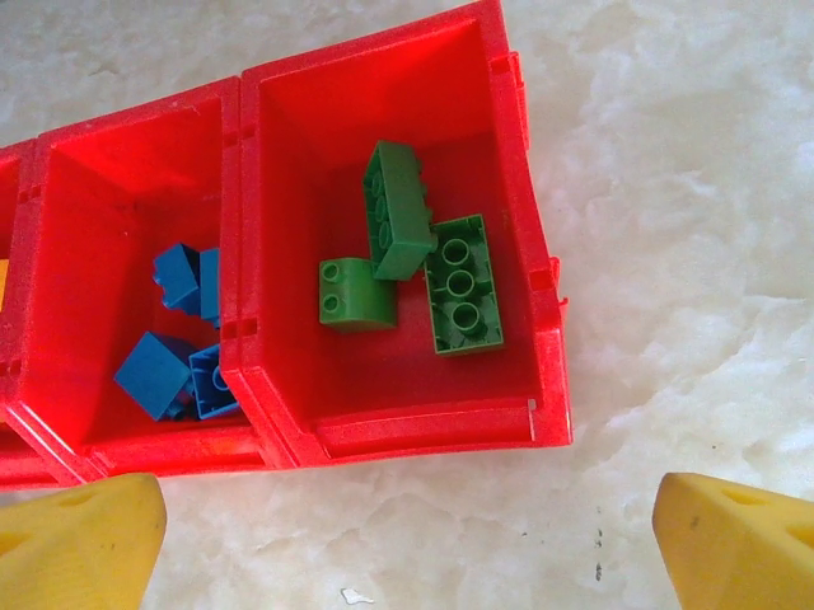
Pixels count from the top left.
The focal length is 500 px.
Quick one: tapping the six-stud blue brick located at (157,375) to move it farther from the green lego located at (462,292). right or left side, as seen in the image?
right
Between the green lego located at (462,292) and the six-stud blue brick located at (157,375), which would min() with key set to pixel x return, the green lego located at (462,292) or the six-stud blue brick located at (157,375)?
the six-stud blue brick
